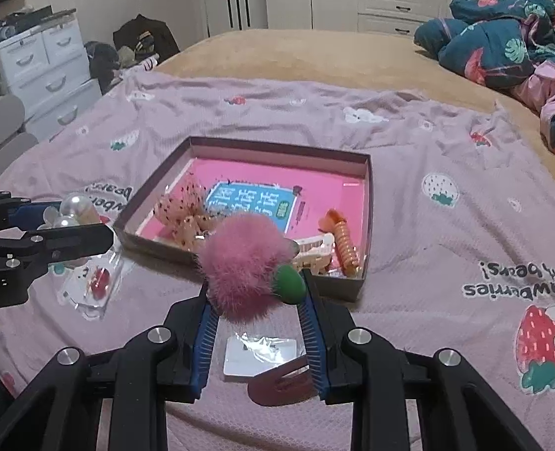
closest to cam between point column 219, row 212 and point column 428, row 62? Answer in a sentence.
Answer:
Comparing point column 219, row 212 with point column 428, row 62, the nearer to the camera is point column 219, row 212.
closest to cam between point column 14, row 90 and point column 299, row 356? Answer in a sentence.
Answer:
Comparing point column 14, row 90 with point column 299, row 356, the nearer to the camera is point column 299, row 356.
closest to cam between point column 44, row 297 and point column 343, row 189? Answer in a sentence.
Answer:
Comparing point column 44, row 297 with point column 343, row 189, the nearer to the camera is point column 44, row 297.
I want to know how far point column 357, row 171 is from point column 44, row 297. I need it in metres. Answer in a sentence.
Answer:
Point column 357, row 171 and point column 44, row 297 sit about 0.475 m from each other.
Give the depth of point column 357, row 171 relative to the camera. I need it in metres. Answer in a sentence.
Answer:
Seen from the camera, point column 357, row 171 lies at a depth of 0.452 m.
